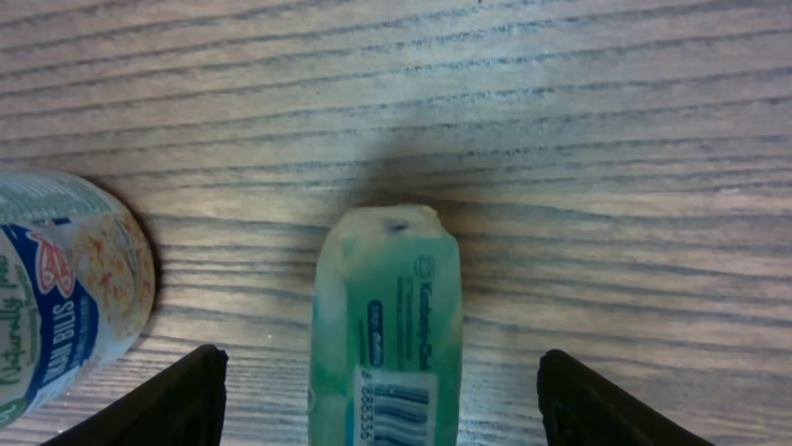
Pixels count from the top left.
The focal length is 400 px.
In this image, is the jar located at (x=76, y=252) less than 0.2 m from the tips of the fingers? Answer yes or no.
Yes.
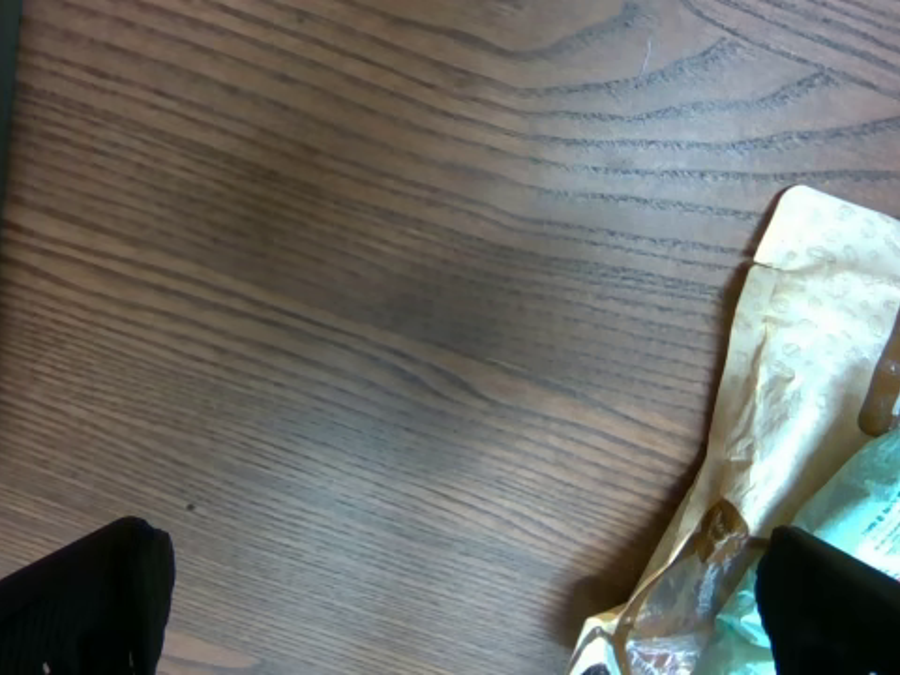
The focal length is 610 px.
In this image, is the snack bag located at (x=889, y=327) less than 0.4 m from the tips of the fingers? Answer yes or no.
Yes.
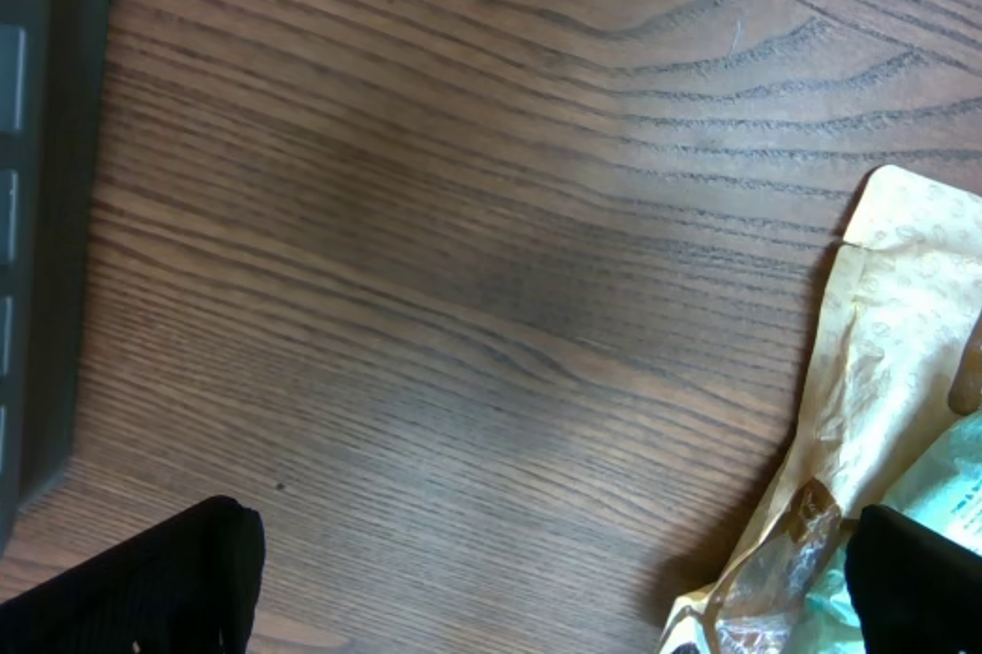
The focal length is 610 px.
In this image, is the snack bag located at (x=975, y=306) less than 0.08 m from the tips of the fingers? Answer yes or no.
No.
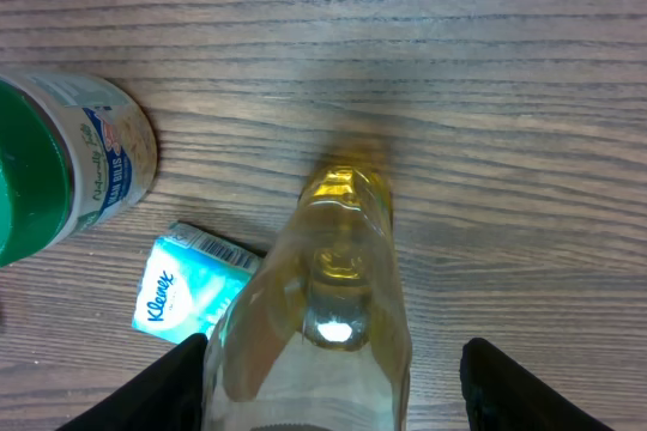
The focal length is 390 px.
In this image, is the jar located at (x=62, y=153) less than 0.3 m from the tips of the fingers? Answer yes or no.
Yes.
